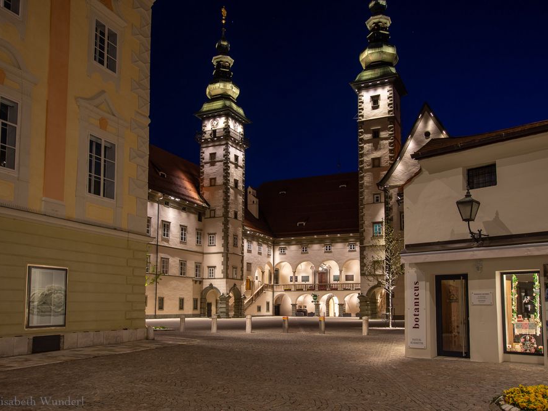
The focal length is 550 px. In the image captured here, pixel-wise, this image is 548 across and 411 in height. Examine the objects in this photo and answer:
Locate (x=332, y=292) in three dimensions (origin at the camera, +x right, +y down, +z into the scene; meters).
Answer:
(7.12, 10.64, 66.75)

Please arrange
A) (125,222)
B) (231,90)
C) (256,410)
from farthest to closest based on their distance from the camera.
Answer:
(231,90), (125,222), (256,410)

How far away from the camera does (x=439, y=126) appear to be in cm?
3965

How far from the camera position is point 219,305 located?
193 ft

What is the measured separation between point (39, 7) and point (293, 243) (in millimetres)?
56512

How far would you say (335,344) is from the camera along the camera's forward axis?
21.0m

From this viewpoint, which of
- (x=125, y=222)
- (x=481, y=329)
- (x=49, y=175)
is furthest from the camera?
(x=125, y=222)

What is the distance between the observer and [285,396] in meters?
9.59

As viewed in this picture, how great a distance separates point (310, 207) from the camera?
7335 centimetres

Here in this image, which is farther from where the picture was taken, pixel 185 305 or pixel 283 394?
pixel 185 305

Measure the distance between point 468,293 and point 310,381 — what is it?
5719 millimetres

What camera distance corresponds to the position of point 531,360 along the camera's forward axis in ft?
44.9

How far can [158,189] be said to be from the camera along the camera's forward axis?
52.9 metres

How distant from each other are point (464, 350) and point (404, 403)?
6.43m

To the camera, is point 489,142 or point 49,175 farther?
point 49,175

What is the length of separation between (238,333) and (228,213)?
33.1 meters

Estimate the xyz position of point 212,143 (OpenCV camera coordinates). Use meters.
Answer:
(-7.17, -7.25, 64.22)

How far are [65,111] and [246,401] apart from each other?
12.3 m

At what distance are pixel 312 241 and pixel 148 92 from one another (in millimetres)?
49298

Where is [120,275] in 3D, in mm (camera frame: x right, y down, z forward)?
(-5396, 2472, 19454)

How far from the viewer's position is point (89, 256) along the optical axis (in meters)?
18.1

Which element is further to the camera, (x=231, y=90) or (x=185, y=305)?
(x=231, y=90)

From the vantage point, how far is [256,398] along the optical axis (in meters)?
9.40
